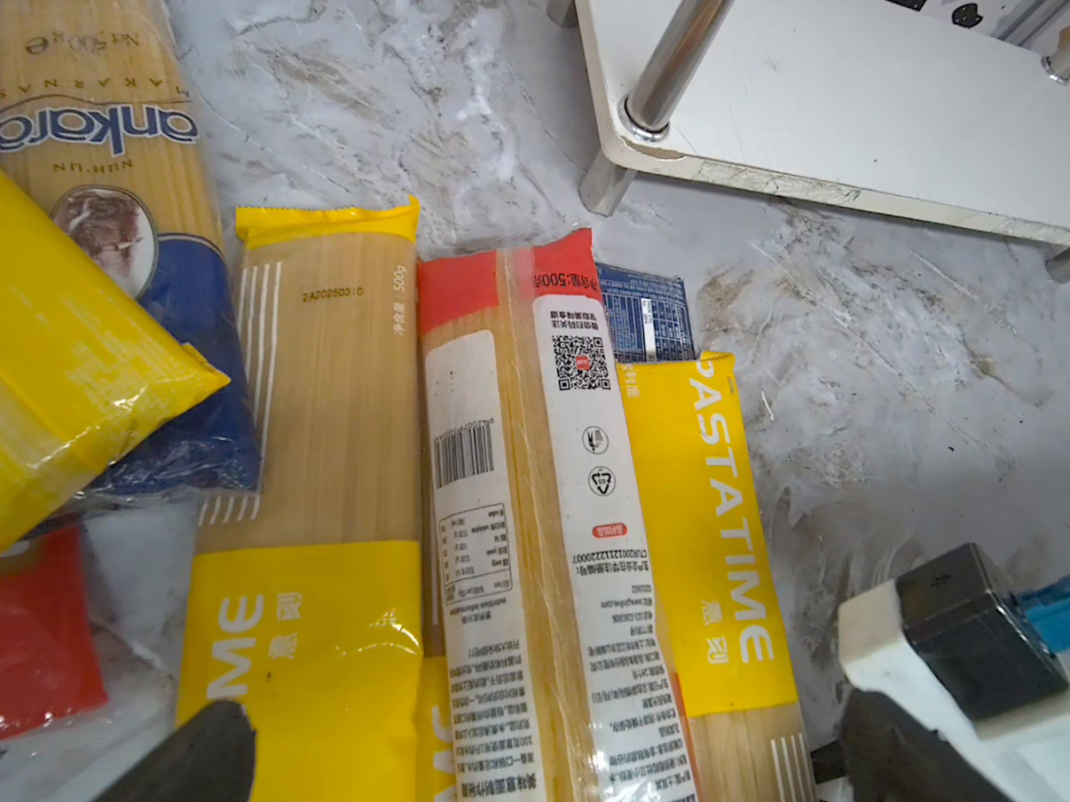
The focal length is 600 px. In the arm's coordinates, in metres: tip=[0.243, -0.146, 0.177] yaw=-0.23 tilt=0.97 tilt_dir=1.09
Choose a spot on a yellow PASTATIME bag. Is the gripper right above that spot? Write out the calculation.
Yellow PASTATIME bag: at (724, 632)
Going straight down, the gripper lands at: (411, 727)
Error right in the image ≈ 0.115 m
Error up in the image ≈ 0.030 m
Image right, in the arm's axes = (cos(yaw), sin(yaw)) = (cos(-0.23), sin(-0.23)) = (0.974, -0.228)
Image up, in the arm's axes = (-sin(yaw), cos(yaw)) = (0.228, 0.974)
Move = error right × image right + error up × image up = 0.115 × (0.974, -0.228) + 0.030 × (0.228, 0.974) = (0.119, 0.003) m
Goal = tip + move = (0.243, -0.146) + (0.119, 0.003) = (0.362, -0.143) m
Length of the move = √(0.119² + 0.003²) = 0.119 m
Lined up (within 0.02 m)? 0.119 ≥ 0.02, so no
